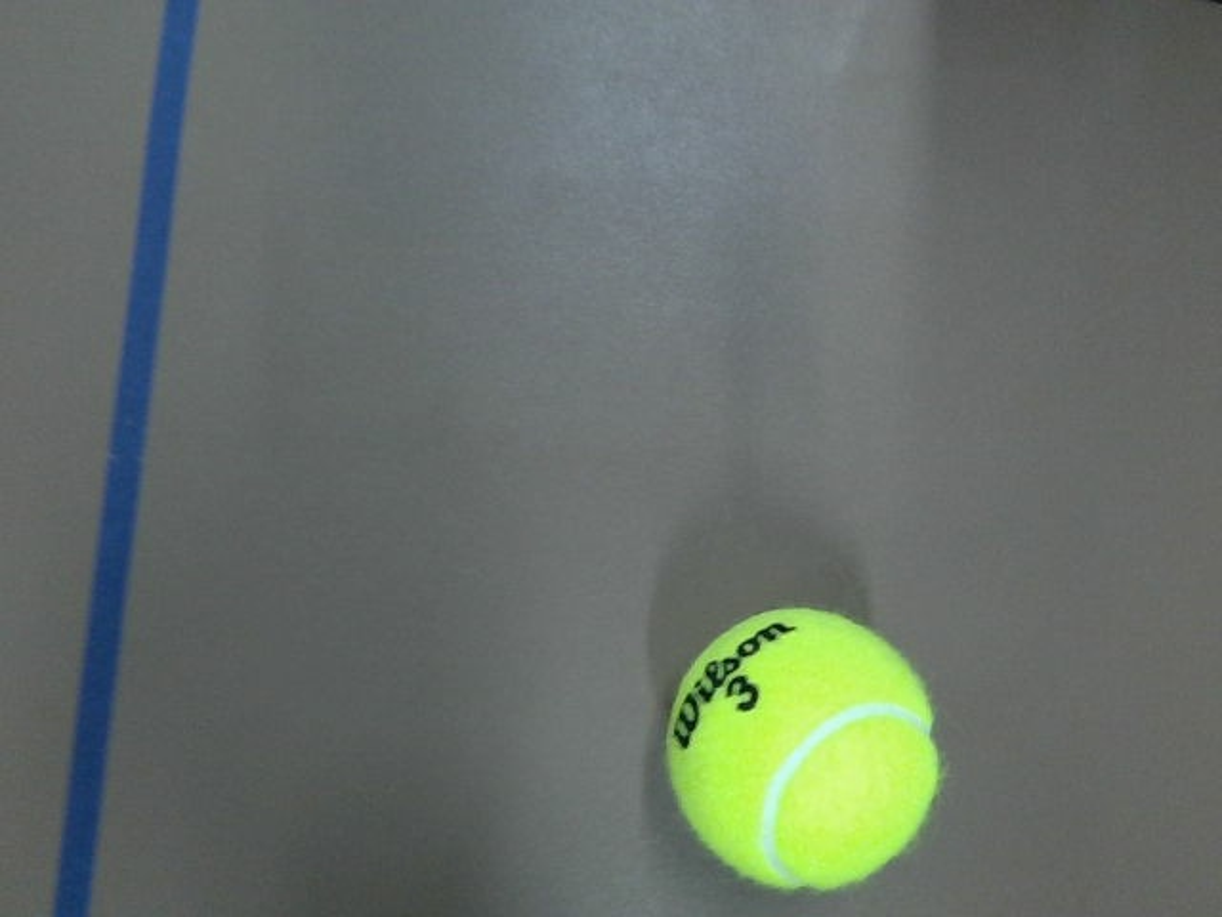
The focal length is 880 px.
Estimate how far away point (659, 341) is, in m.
0.290
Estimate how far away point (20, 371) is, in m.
0.281
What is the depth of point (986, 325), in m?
0.295
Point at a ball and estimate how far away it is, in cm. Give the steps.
Position in the image: (799, 746)
Edges: (667, 748), (936, 748)
Size in the image = 936 - 667 = 269 px
Physical size ≈ 7.2 cm
Depth = focal length * physical size / size in the image = 880 * 7.2 / 269 = 23.6 cm
